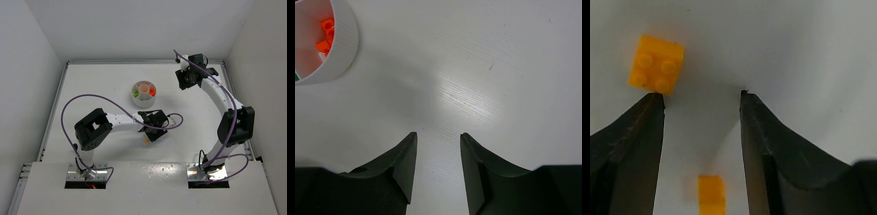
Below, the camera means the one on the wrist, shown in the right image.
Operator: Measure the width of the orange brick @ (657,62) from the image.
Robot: Best guess: 0.6 in.
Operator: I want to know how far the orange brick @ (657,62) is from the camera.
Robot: Somewhere near 5.3 in.
